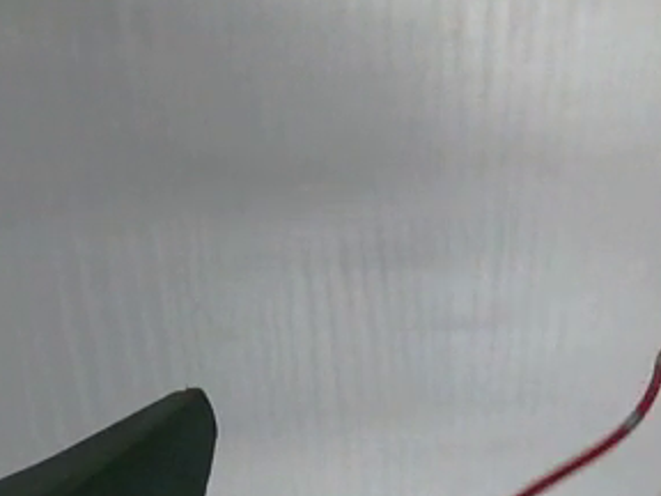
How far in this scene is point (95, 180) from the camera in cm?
21.3

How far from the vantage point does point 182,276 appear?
22.1 cm

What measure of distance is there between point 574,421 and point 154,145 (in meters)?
0.131

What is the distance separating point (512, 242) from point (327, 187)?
0.049m

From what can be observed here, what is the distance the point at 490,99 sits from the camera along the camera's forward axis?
21.6 centimetres

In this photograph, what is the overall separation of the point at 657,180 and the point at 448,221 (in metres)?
0.056

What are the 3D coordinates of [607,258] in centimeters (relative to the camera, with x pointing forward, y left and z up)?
(23.0, -7.3, -0.3)

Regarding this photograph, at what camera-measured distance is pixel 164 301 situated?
22.3cm

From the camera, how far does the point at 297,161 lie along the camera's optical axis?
0.216 m

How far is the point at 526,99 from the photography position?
21.6 centimetres

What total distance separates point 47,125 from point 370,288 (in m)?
0.081

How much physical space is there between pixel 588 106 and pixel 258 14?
0.081 metres

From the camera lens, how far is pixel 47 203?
0.214 m

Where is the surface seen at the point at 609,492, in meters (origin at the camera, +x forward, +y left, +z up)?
(0.250, -0.081, -0.071)

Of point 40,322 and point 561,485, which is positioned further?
point 561,485

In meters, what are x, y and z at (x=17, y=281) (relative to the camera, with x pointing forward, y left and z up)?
(0.218, 0.070, -0.008)

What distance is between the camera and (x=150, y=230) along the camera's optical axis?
217mm

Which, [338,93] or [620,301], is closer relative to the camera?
[338,93]

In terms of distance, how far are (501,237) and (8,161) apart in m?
0.115

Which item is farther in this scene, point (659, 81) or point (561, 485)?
point (561, 485)

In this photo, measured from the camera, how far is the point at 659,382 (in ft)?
0.792
